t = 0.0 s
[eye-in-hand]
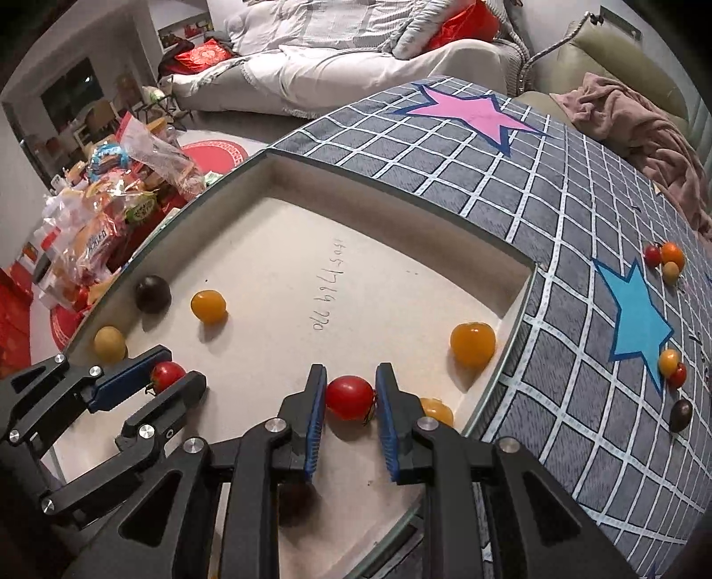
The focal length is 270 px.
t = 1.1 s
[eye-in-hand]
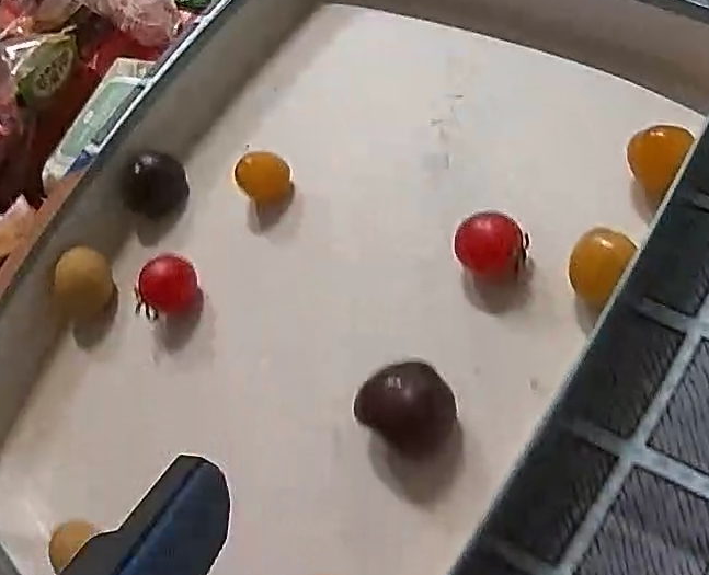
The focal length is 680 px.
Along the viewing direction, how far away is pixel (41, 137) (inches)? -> 24
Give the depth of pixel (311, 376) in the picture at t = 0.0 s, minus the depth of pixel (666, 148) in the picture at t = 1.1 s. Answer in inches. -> -3
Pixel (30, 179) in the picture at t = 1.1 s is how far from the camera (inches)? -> 23
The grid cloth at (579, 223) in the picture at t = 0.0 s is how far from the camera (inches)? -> 7
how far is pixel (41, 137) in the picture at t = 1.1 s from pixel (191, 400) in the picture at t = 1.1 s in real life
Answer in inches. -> 19
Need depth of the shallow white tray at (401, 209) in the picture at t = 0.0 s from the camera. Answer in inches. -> 6
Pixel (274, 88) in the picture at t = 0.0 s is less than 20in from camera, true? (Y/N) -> N
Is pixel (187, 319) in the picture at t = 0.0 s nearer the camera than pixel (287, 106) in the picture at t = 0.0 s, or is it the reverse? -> pixel (187, 319) in the picture at t = 0.0 s
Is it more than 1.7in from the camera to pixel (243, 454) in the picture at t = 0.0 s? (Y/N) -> Y
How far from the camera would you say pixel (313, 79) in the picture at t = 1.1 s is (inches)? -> 11
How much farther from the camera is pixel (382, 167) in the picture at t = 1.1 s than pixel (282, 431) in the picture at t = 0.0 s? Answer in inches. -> 7
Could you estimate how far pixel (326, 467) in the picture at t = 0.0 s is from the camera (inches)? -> 4
